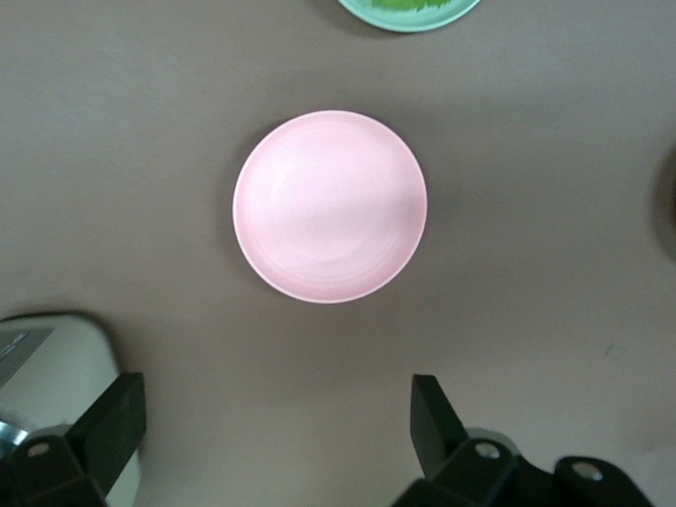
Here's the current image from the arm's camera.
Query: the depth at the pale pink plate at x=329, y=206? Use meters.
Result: About 0.485m from the camera.
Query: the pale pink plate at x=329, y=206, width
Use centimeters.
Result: Around 20.2cm across.
